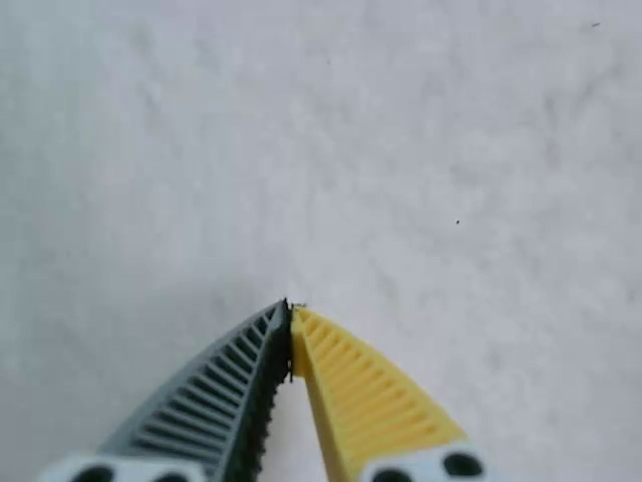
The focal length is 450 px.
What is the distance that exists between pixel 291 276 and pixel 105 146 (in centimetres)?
7.7

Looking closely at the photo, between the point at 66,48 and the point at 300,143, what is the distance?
9.0cm

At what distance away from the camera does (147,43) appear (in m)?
0.158

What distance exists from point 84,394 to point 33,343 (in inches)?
0.92

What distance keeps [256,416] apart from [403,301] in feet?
0.202

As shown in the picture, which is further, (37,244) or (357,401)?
(37,244)

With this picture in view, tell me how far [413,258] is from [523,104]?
0.205 ft

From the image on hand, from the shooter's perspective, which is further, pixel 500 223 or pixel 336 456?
pixel 500 223

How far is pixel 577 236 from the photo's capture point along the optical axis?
0.464ft

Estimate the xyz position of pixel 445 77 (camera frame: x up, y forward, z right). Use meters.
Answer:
(0.055, 0.151, 0.041)

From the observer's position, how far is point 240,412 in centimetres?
9.1

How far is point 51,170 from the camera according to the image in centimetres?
15.2

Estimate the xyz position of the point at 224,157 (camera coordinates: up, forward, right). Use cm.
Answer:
(2.9, 15.0, -3.3)

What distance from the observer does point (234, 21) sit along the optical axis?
6.22 inches

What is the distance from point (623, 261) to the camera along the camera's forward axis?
0.457 ft

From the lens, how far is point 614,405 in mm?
133

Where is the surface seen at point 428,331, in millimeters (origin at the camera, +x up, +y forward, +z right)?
(-27, 139, 33)

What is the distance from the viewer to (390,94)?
15.1cm

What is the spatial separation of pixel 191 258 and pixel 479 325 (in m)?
0.093

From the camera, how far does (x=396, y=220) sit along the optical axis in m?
0.145
